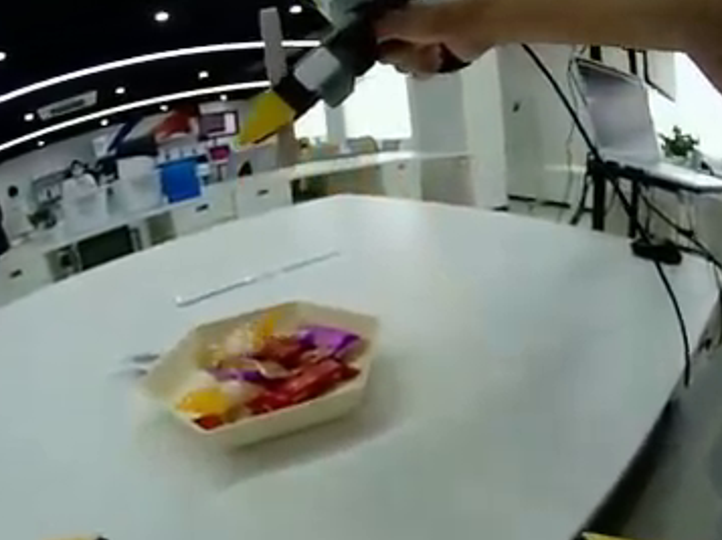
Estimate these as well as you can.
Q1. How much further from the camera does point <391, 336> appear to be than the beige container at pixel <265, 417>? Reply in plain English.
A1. Point <391, 336> sits 15.6cm further back.

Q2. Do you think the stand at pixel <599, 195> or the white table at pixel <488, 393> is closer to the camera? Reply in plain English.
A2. That's the white table.

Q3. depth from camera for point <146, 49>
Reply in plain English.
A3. Roughly 446.3cm from the viewpoint.

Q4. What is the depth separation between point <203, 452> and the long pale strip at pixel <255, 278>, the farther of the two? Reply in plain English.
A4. Something like 38.2cm.

